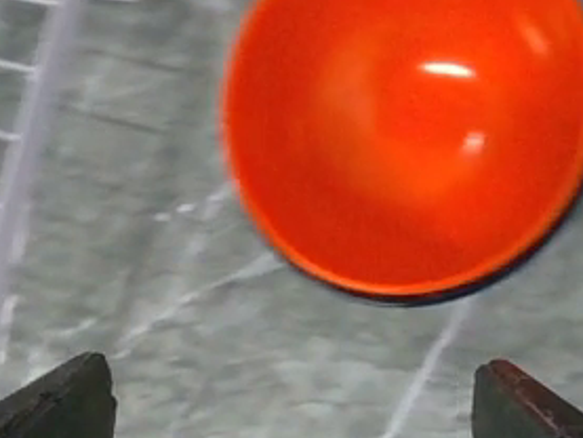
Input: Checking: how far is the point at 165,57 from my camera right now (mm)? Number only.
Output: 353
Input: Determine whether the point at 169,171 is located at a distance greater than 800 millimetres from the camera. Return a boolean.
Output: False
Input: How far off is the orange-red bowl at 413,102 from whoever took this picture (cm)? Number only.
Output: 27.6
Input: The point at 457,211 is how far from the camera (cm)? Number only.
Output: 26.3
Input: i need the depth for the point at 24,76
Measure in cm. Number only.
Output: 37.7
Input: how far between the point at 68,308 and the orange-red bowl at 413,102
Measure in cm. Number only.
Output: 17.4
